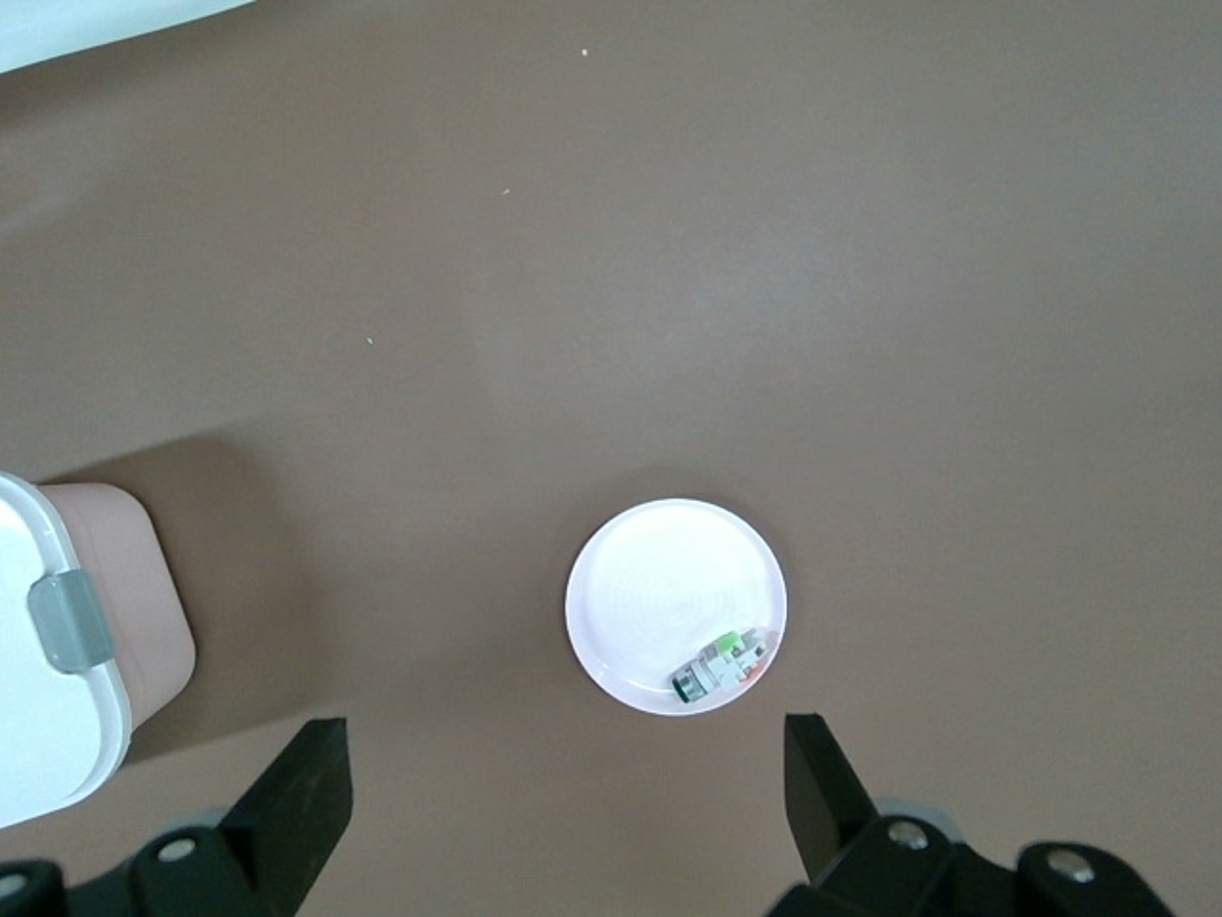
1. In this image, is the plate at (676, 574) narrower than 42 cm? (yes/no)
Yes.
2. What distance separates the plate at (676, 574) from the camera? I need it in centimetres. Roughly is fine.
Roughly 63 cm.
